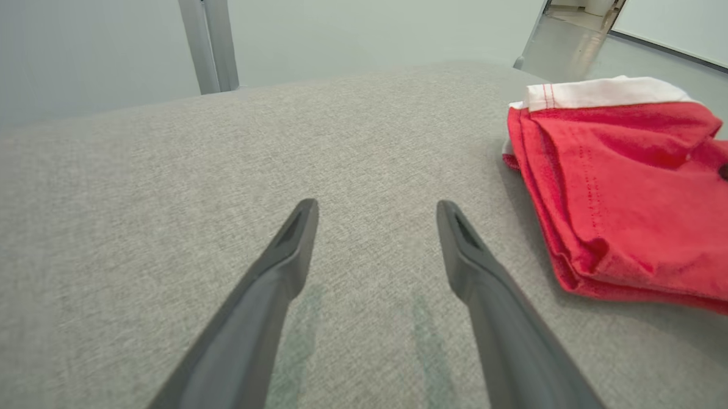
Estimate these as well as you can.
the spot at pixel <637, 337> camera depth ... 13.9 cm.
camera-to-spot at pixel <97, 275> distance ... 12.4 cm.
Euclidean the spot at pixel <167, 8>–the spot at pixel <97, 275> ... 49.6 cm.
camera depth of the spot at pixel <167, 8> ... 43.7 cm.
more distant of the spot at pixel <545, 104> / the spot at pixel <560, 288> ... The spot at pixel <545, 104>.
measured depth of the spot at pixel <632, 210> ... 15.5 cm.
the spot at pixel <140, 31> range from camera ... 43.2 cm.
